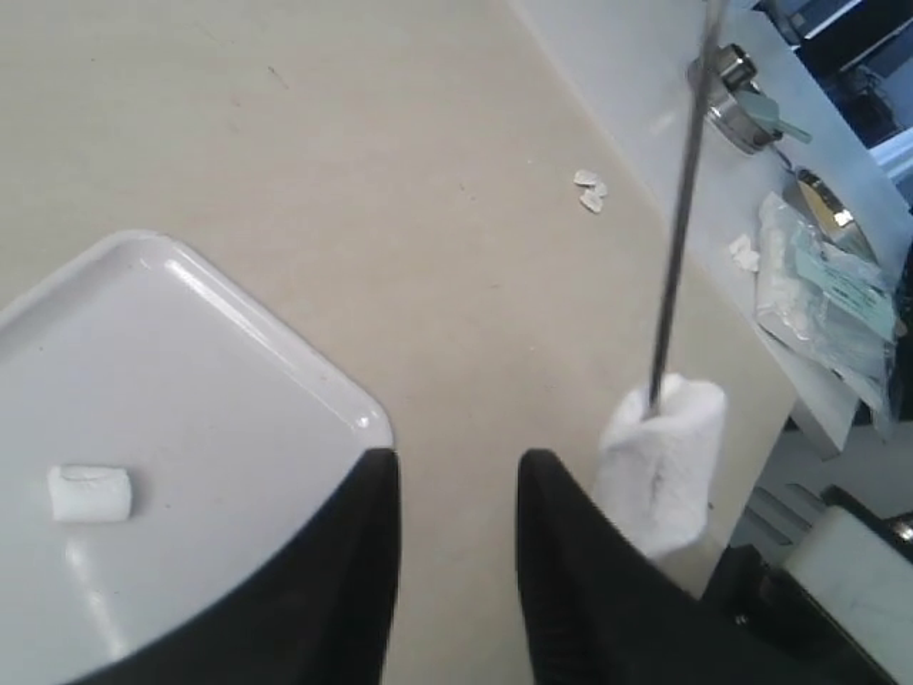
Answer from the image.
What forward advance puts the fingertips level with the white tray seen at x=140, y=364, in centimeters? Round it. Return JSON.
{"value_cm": 23}
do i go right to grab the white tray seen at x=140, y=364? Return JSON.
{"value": false}
